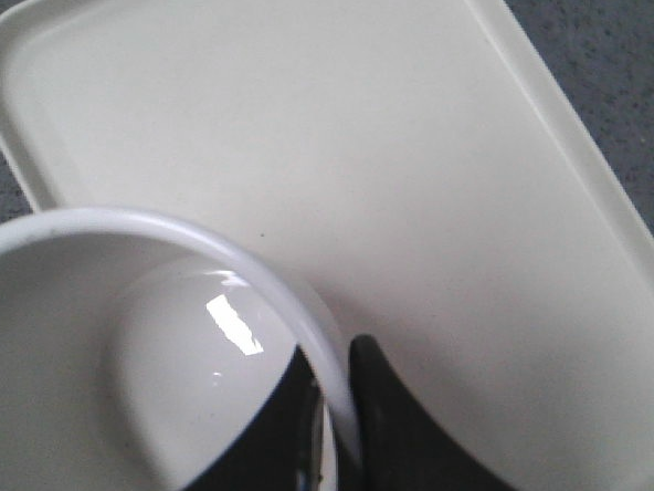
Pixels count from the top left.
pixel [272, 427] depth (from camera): 8 centimeters
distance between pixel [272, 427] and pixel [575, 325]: 19 centimeters
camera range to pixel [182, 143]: 24 centimeters
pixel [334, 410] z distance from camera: 9 centimeters
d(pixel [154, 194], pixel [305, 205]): 6 centimeters
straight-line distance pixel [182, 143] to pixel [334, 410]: 17 centimeters
